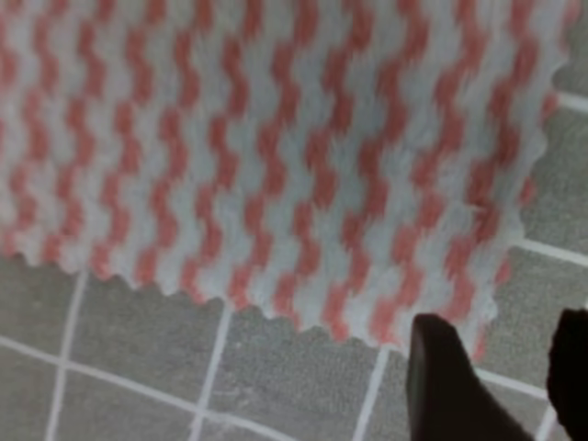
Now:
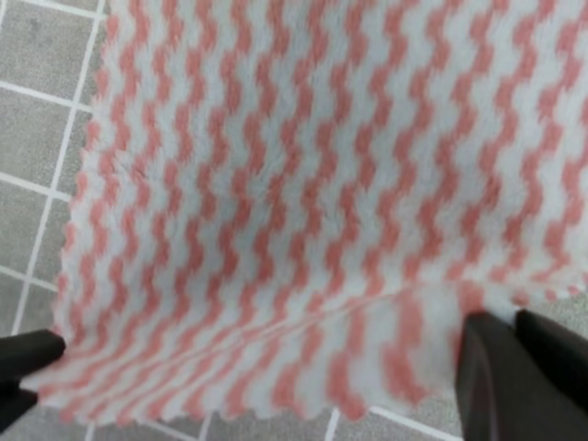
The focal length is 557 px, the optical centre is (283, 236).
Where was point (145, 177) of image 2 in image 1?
out of view
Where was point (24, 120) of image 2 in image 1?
out of view
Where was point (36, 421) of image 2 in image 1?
out of view
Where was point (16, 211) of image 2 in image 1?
out of view
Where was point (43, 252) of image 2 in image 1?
out of view
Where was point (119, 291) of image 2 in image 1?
out of view
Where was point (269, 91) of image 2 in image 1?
out of view
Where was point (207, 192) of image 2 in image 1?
out of view
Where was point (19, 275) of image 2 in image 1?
out of view
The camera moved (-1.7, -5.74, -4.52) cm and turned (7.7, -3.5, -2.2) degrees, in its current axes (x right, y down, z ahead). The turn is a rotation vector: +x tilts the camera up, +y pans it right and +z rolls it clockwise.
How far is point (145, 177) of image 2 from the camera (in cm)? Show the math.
Match in image 1: out of view, so can't triangulate
Depth ~ 18.5 cm
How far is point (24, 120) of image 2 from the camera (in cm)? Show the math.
Match in image 1: out of view, so can't triangulate
Depth ~ 23.8 cm
